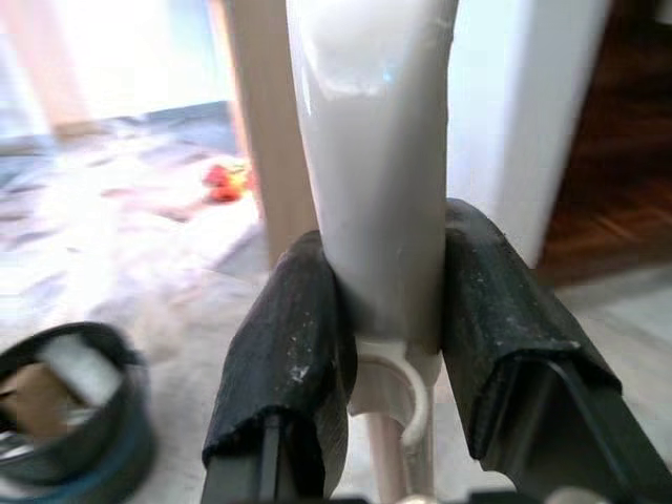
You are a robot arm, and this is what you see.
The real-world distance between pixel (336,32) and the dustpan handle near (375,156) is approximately 0.02 m.
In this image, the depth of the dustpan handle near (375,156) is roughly 0.06 m.
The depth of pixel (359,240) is 0.06 m.
